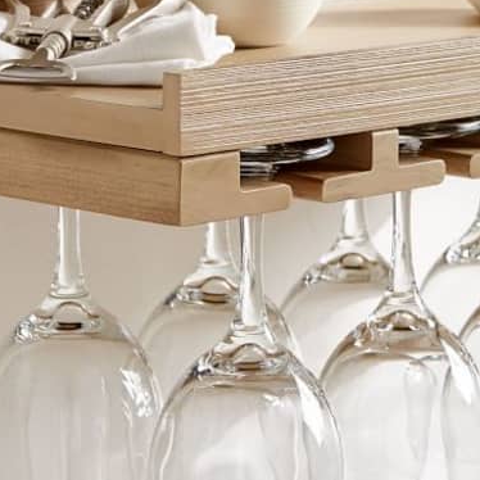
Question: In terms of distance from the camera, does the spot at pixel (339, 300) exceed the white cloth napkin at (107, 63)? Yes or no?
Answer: yes

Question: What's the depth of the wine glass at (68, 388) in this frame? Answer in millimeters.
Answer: The camera is 1591 millimeters from the wine glass at (68, 388).

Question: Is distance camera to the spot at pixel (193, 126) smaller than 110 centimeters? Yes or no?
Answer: no

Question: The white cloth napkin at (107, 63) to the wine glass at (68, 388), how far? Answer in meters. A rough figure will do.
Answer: It's about 0.19 meters.

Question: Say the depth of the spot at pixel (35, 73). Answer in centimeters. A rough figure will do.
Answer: Its depth is about 151 centimeters.

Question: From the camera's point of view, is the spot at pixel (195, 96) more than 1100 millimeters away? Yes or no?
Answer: yes

